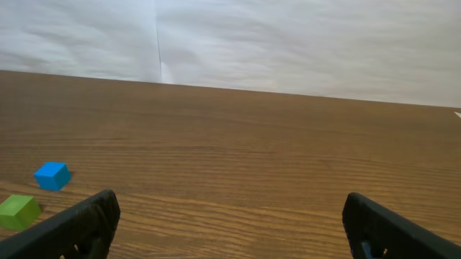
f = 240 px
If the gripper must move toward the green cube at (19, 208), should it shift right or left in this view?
left
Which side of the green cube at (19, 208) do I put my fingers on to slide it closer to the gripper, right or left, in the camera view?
left
